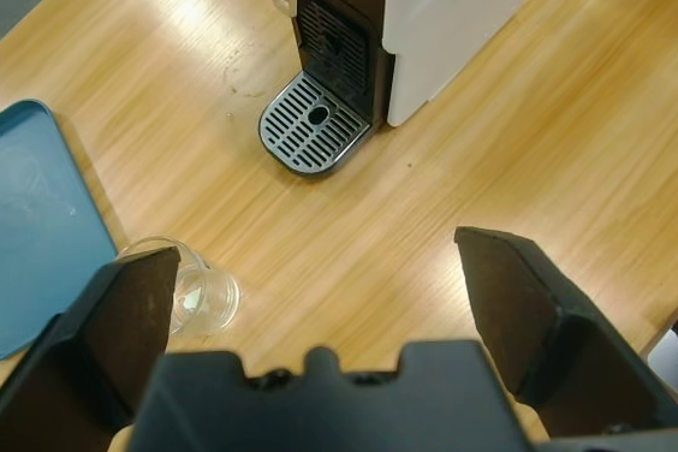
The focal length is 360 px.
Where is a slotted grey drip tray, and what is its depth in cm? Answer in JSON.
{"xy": [308, 129], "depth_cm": 31.4}
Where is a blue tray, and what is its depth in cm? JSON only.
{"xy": [19, 237], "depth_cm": 35.2}
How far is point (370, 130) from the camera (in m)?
0.312
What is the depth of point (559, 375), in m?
0.079
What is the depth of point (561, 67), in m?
0.323
